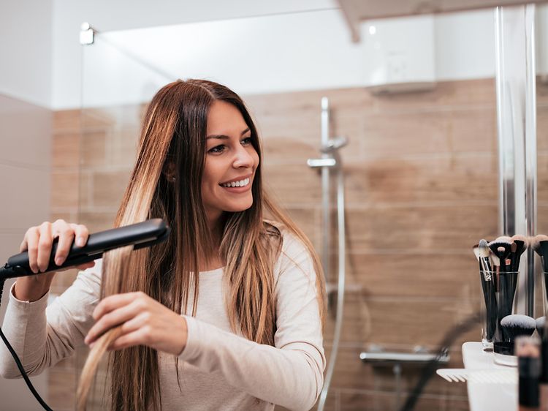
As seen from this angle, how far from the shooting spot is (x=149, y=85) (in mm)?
1576

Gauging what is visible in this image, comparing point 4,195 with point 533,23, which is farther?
point 4,195

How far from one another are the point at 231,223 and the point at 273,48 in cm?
63

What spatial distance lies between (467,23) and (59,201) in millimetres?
1388

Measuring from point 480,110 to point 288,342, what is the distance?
0.80m

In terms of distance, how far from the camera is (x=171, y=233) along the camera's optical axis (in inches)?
41.3

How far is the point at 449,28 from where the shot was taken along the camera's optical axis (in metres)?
1.30

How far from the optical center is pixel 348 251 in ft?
4.87

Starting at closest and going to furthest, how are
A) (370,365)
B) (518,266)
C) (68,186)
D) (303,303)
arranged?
(518,266), (303,303), (370,365), (68,186)

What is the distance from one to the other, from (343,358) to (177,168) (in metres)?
0.75

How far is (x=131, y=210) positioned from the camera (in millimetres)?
907

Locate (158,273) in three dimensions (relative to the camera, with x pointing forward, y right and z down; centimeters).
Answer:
(104, -22, 13)

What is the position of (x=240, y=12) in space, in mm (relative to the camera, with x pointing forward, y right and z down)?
(1744, -106, -614)

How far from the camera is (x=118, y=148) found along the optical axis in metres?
1.60

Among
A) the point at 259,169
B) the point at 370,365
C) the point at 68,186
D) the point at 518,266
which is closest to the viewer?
the point at 518,266

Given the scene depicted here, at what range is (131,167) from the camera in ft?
5.13

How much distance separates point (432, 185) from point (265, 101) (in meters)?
0.50

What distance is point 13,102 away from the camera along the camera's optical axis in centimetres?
168

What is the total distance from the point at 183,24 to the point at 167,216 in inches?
27.4

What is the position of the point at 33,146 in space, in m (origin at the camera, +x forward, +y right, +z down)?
(1.78, -0.78, -0.19)

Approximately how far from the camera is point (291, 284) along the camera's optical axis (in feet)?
3.22

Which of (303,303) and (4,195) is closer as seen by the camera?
(303,303)

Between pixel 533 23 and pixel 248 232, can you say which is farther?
pixel 248 232
